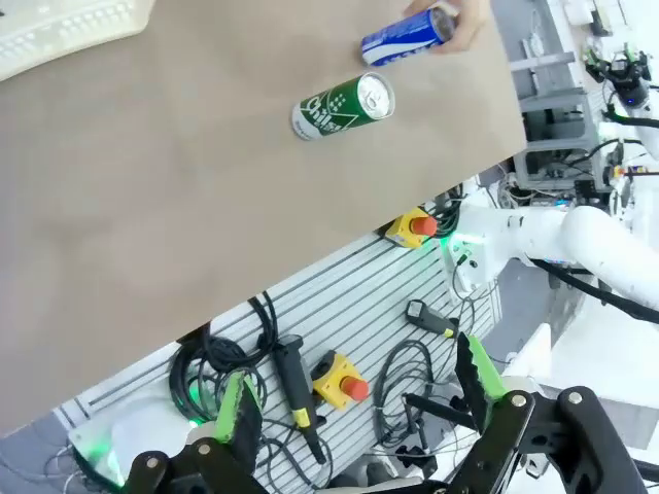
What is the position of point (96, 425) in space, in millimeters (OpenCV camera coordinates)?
(-356, 237, 434)

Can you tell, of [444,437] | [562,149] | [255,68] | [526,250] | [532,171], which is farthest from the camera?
[532,171]

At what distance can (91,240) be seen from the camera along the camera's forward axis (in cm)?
32.2

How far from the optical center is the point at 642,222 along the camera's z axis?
200.3 centimetres

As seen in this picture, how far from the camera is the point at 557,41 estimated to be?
3.069 metres

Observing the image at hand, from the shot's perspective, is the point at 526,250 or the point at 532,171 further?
the point at 532,171

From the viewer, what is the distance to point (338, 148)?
0.493 m

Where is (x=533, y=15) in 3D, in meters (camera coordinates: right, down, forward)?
(1.952, -2.478, 2.734)

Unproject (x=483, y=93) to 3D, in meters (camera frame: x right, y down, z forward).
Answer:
(0.314, -0.371, 0.700)

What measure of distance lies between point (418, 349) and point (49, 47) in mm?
885

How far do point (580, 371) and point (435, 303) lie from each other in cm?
295.4

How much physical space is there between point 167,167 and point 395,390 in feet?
2.263

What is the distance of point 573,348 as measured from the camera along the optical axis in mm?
3200

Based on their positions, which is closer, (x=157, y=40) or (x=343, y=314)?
(x=157, y=40)

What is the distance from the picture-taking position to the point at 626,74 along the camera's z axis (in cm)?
51.1

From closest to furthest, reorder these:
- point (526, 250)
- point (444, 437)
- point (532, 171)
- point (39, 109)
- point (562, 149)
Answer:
1. point (39, 109)
2. point (526, 250)
3. point (444, 437)
4. point (562, 149)
5. point (532, 171)

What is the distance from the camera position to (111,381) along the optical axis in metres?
0.443

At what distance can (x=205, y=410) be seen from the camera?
0.509 meters

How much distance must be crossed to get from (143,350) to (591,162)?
2.468 metres

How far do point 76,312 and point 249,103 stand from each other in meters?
0.306

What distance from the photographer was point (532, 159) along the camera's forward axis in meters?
2.553

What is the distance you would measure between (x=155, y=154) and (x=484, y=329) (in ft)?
3.241
